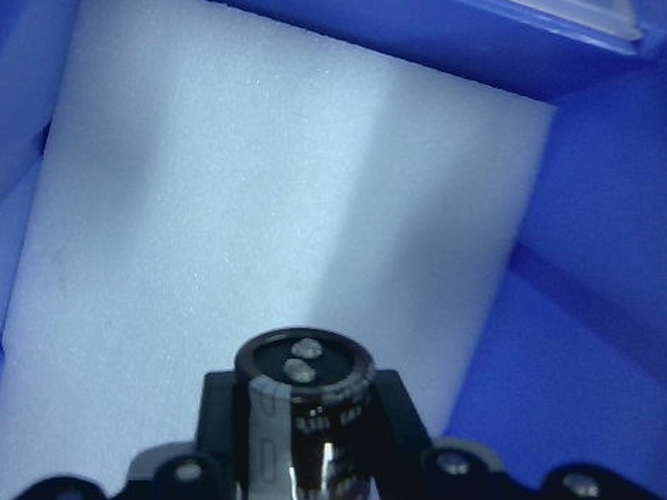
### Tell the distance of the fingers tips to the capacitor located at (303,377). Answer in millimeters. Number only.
27

